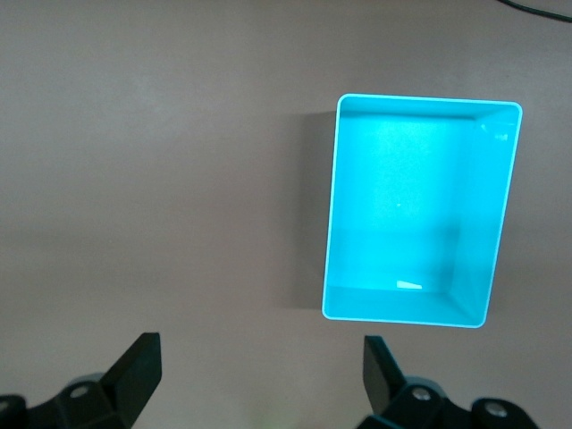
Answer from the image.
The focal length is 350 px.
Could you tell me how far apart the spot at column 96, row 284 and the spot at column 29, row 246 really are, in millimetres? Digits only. 135
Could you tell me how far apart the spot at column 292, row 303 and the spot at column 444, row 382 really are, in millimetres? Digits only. 322
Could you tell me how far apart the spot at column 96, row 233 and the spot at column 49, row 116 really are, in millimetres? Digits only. 209
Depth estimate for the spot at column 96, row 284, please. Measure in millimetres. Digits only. 628
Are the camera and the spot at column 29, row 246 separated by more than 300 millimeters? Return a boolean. true
